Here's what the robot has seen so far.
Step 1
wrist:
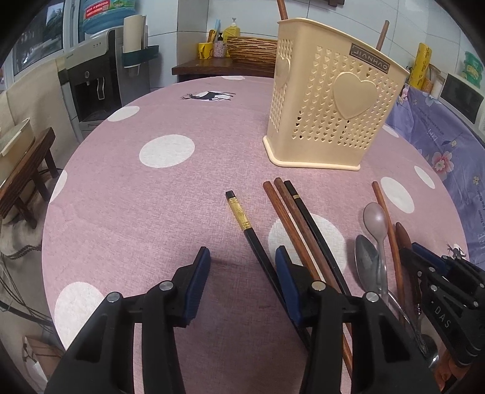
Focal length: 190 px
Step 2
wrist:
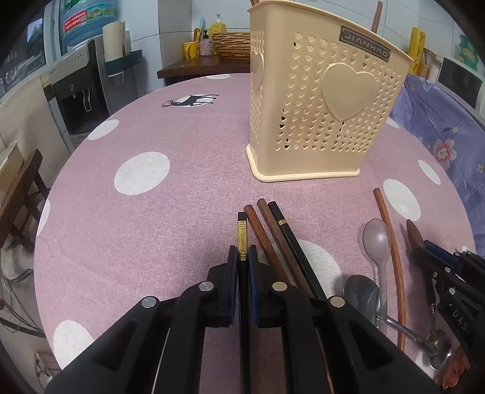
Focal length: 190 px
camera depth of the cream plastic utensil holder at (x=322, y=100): 112mm
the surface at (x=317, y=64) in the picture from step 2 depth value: 88mm
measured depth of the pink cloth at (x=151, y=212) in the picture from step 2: 150mm
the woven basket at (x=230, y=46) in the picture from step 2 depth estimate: 541mm
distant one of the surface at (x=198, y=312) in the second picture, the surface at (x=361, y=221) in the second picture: The surface at (x=361, y=221) in the second picture
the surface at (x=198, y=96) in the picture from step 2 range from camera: 323mm
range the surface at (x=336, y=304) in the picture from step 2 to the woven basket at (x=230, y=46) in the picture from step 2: 826mm
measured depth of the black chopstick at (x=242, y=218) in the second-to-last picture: 149mm
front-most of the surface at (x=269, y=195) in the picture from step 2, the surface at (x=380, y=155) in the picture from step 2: The surface at (x=269, y=195) in the picture from step 2
